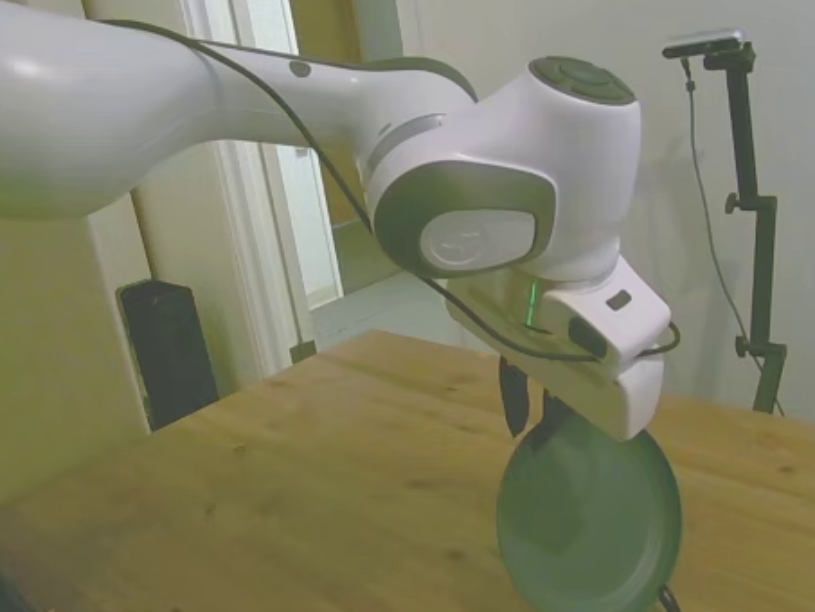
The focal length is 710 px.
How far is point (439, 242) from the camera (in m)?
0.417
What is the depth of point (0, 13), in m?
0.332
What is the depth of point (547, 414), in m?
0.586
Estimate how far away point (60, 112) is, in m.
0.329
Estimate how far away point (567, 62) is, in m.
0.440
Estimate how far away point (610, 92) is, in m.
0.415
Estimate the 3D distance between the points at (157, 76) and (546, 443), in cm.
41.4
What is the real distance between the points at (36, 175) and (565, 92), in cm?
27.5
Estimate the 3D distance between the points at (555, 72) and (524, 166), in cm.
5.8
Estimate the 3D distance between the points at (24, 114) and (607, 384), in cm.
38.7
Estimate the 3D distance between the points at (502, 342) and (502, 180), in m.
0.205
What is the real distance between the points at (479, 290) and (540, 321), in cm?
9.3
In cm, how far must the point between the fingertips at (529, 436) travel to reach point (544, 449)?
2.6
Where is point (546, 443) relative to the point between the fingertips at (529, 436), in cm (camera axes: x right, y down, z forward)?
1.1, -0.2, -3.2
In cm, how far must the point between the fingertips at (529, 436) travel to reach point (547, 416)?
6.0
